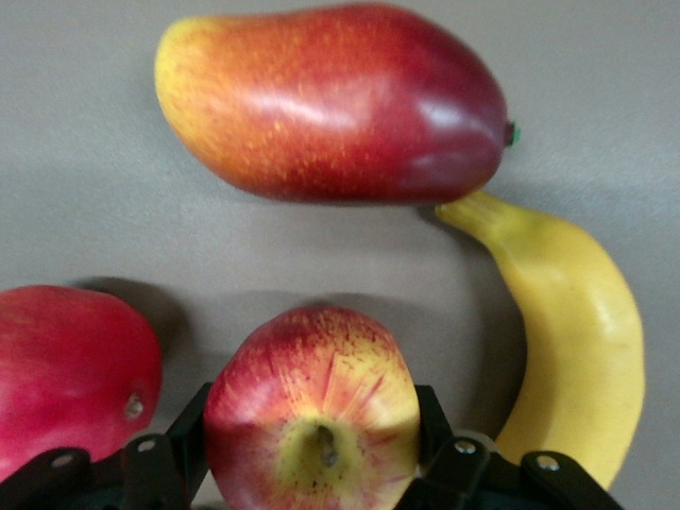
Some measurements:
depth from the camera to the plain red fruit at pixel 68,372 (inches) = 5
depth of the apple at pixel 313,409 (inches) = 5
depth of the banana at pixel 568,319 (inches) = 6
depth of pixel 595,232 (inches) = 7
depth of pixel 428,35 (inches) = 5
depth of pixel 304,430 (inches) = 5
